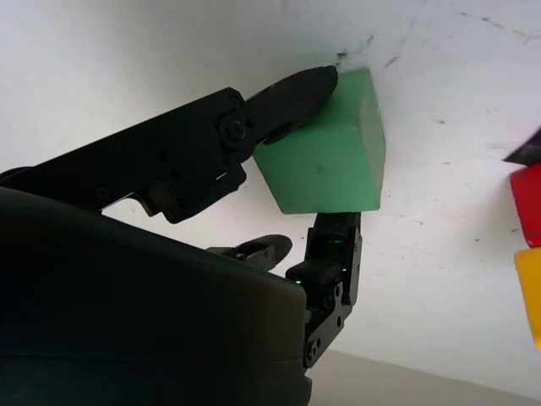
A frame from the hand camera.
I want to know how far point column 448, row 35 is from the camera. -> The photo places point column 448, row 35 at a depth of 13.8 cm.
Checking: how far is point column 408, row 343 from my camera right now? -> Seen from the camera, point column 408, row 343 lies at a depth of 54.7 cm.
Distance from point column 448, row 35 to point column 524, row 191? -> Measured in 3D, the distance from point column 524, row 191 to point column 448, row 35 is 9.8 cm.
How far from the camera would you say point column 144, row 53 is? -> From the lens, point column 144, row 53 is about 17.6 cm away.
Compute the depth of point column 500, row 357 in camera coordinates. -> The photo places point column 500, row 357 at a depth of 51.2 cm.
